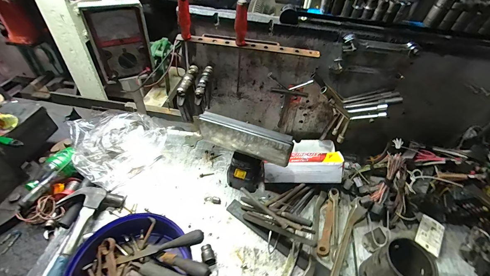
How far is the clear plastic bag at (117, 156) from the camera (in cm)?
69.0
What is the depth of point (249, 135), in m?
0.543
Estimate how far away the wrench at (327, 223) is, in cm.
60.3
